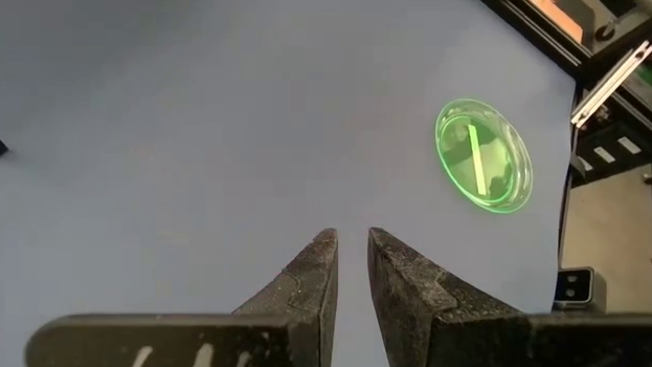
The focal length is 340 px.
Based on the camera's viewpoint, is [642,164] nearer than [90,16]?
No

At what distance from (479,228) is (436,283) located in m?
0.349

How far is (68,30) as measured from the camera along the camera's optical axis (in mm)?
292

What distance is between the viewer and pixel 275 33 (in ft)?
1.234

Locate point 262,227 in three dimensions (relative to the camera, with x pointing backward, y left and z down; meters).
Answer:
(-0.292, 0.055, 0.038)

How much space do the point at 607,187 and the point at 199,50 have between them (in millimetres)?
2562

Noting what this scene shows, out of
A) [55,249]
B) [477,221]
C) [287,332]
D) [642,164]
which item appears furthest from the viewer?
[642,164]

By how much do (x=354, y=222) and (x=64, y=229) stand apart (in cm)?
23.1

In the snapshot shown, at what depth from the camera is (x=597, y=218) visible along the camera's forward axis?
193.1 centimetres

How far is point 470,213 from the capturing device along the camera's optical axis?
1.260 ft

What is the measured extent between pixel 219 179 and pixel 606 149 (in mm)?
758

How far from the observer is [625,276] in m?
1.843

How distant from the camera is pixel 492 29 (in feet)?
1.817

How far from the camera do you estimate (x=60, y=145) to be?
25.8 centimetres

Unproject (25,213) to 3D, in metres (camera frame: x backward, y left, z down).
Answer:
(-0.235, 0.211, 0.021)

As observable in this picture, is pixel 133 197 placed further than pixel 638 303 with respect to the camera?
No

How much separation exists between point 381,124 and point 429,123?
0.236 ft

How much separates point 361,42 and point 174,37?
216 millimetres

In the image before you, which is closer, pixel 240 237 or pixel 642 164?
pixel 240 237

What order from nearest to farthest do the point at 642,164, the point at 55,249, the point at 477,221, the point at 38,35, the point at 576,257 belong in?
the point at 55,249 < the point at 38,35 < the point at 477,221 < the point at 642,164 < the point at 576,257

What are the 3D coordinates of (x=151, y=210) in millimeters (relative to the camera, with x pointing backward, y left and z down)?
(-265, 137, 21)

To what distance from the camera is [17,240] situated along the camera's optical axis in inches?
8.97

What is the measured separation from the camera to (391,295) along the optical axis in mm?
80
